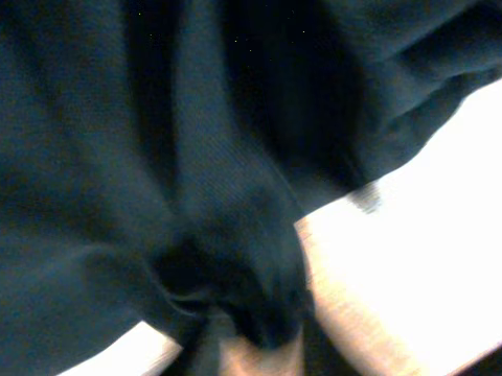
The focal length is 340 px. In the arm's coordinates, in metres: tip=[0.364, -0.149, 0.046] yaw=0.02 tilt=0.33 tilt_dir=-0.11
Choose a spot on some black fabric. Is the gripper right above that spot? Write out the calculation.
Black fabric: pixel (154, 124)
Going straight down, the gripper lands at: (223, 220)
Offset right in the picture ≈ -0.020 m
Offset up in the picture ≈ 0.039 m
Picture right, in the arm's axes = (cos(yaw), sin(yaw)) = (cos(0.02), sin(0.02)) = (1.000, 0.020)
Picture up, in the arm's axes = (-sin(yaw), cos(yaw)) = (-0.020, 1.000)
Move = offset right · picture right + offset up · picture up = -0.020 · (1.000, 0.020) + 0.039 · (-0.020, 1.000) = (-0.021, 0.039) m
New position = tip + move = (0.364, -0.149) + (-0.021, 0.039) = (0.343, -0.110) m
Length of the move = √((-0.021)² + 0.039²) = 0.044 m
Lined up (within 0.02 m)? 0.044 ≥ 0.02, so no
